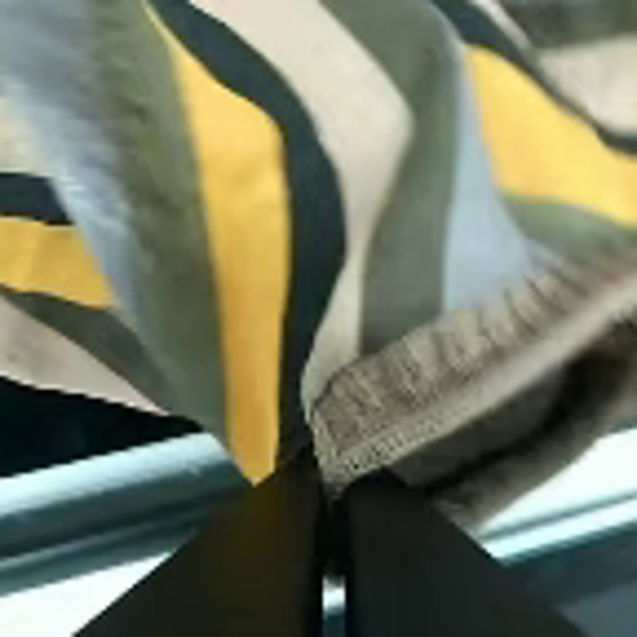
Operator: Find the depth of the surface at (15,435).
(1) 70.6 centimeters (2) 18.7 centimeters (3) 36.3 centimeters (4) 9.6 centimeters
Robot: (3) 36.3 centimeters
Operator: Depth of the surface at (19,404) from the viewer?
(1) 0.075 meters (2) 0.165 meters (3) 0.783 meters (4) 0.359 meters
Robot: (4) 0.359 meters
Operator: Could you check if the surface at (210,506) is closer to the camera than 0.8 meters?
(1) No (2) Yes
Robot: (2) Yes
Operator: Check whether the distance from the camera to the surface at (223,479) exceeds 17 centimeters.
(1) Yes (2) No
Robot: (1) Yes
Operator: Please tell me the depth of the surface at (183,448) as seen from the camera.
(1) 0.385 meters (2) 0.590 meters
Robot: (1) 0.385 meters
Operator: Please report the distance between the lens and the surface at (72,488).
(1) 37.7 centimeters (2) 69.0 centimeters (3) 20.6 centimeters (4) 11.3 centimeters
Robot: (1) 37.7 centimeters
